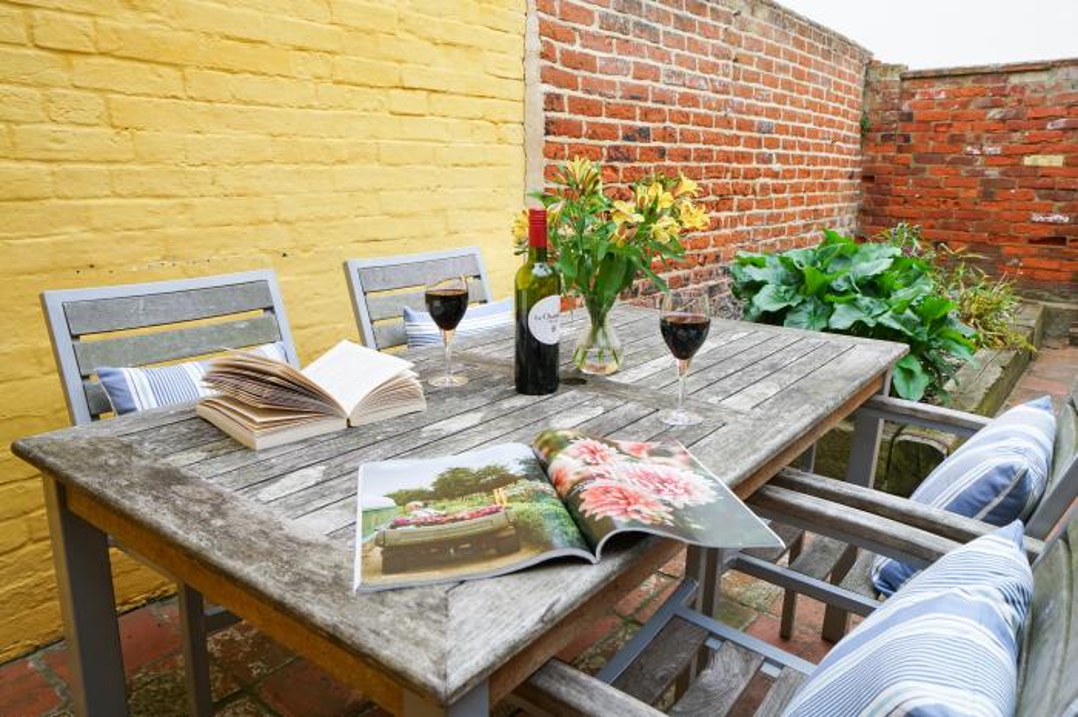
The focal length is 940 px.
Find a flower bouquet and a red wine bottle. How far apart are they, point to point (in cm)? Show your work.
Flower bouquet: pixel (610, 243), depth ~ 153.4 cm
Red wine bottle: pixel (538, 314), depth ~ 146.2 cm
Gap in the image plane ~ 16.7 cm
Depth gap = 153.4 - 146.2 = 7.2 cm
Distance = sqrt(gap in the image plane**2 + depth gap**2) = sqrt(16.7**2 + 7.2**2) = 18.2 cm
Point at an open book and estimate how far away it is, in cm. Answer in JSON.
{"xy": [535, 508], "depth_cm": 108.4}
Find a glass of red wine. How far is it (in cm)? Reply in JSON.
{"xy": [684, 342], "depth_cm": 139.1}
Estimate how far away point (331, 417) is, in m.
1.39
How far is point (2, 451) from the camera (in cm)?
187.2
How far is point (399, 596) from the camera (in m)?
0.97
